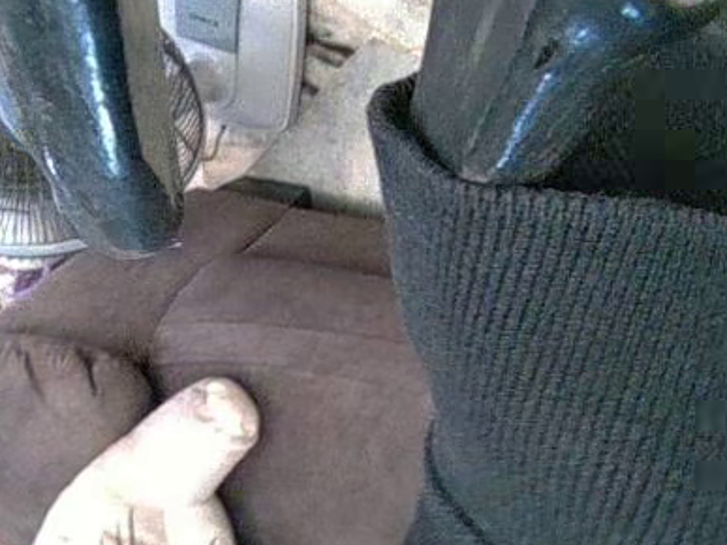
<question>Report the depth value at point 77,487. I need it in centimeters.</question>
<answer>Point 77,487 sits about 67.6 centimeters away.</answer>
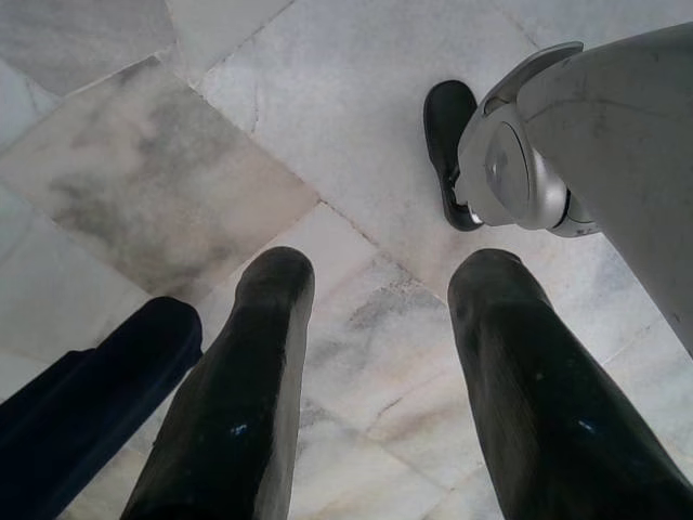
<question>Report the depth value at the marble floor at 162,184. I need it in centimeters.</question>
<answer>The marble floor at 162,184 sits about 58.7 centimeters away.</answer>
